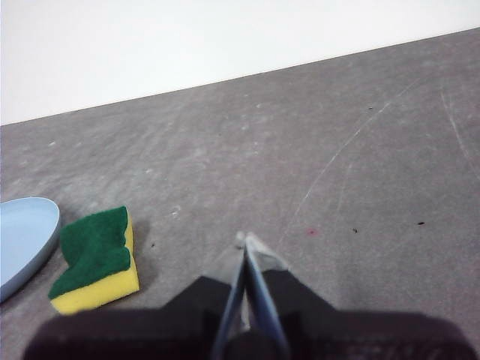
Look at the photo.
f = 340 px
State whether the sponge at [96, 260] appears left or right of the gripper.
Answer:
Left.
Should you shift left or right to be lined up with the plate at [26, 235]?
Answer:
It's left for the plate at [26, 235].
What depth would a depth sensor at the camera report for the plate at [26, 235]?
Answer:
It's 15.8 inches away.
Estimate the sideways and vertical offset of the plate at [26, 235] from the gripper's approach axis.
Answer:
Go 10.2 inches to the left and 5.3 inches down.
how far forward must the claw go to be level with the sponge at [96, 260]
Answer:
5.1 inches more.
